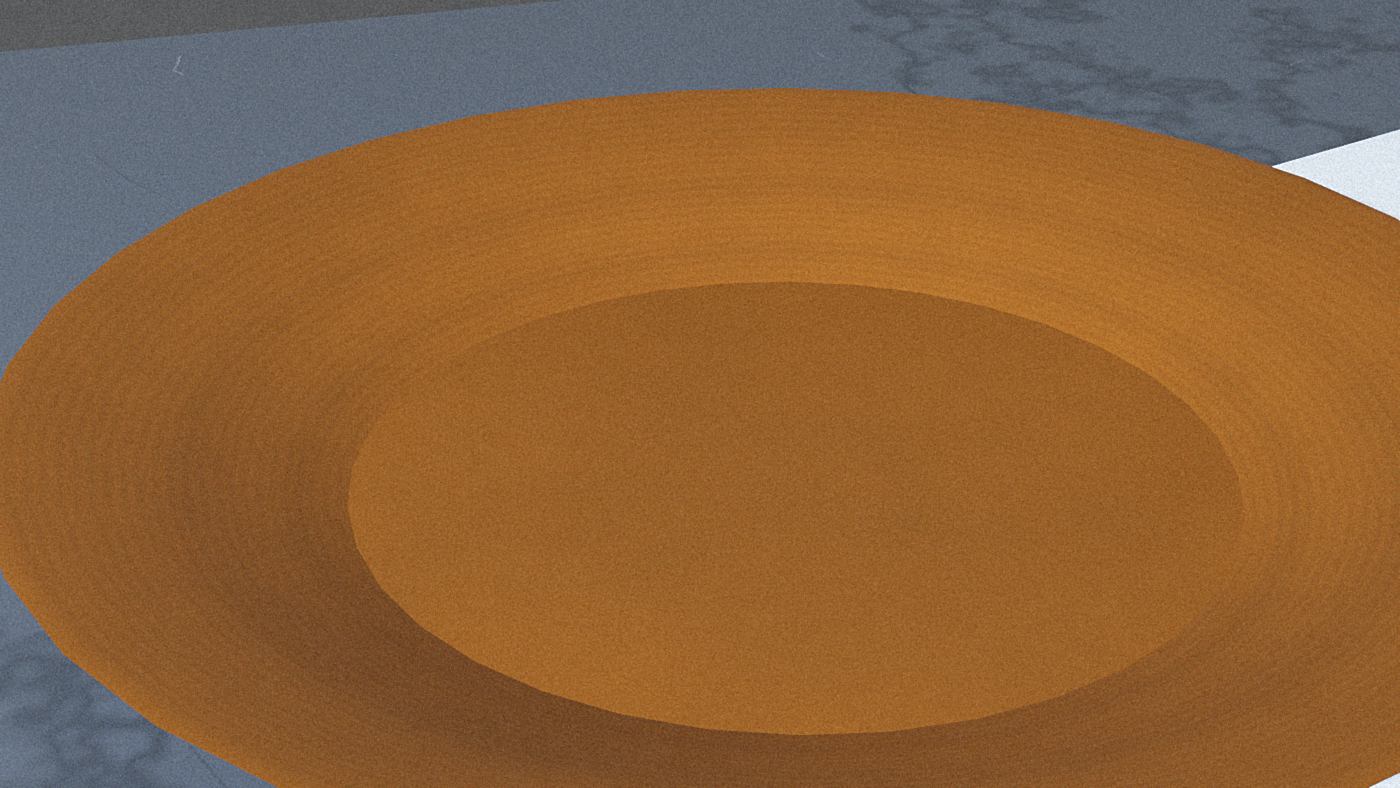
Out of the surface at (x=874, y=720) and the plate at pixel (x=735, y=457), closest to the camera is the surface at (x=874, y=720).
Out of the surface at (x=522, y=589) and the surface at (x=527, y=29), closest to the camera is the surface at (x=522, y=589).
Out of the surface at (x=904, y=119) and the surface at (x=329, y=630), closest to the camera is the surface at (x=329, y=630).
Out of the surface at (x=668, y=648) and the surface at (x=1112, y=342), closest to the camera is the surface at (x=668, y=648).
The surface at (x=904, y=119) lies at a distance from the plate at pixel (x=735, y=457) of about 9.4 centimetres.
The real-world distance between the surface at (x=329, y=630) and the surface at (x=527, y=29) is approximately 23.2 centimetres.
